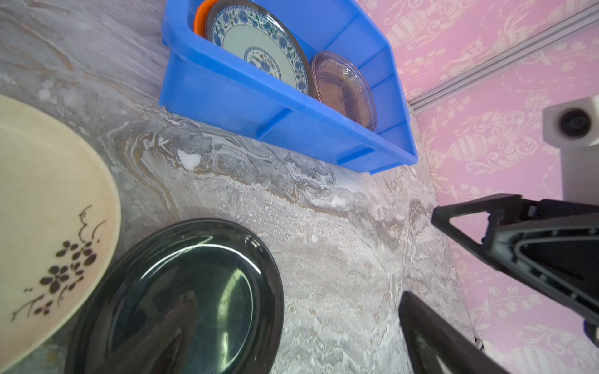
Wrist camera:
**Is the orange plate at (201, 19) located at the right of the gripper, in this picture? Reply YES or NO.**
NO.

**Is the teal-patterned plate at (259, 49) located at the right of the gripper, in this picture? Reply YES or NO.**
NO.

**Is the brownish translucent plate at (346, 87) located at the right of the gripper, in this picture? Reply YES or NO.**
YES.

**Is the cream plate at (49, 210) located at the right of the gripper, in this picture? Reply YES or NO.**
NO.

**In the robot's wrist image, does the tool tip move up or down to aim at the cream plate at (49, 210)?**
Up.

**What forward distance along the gripper's pointing direction separates the fingertips from the cream plate at (49, 210)?**
2.1 inches.

**What is the depth gap between the gripper fingertips and the brownish translucent plate at (346, 87), along the approach direction only?**
14.6 inches.

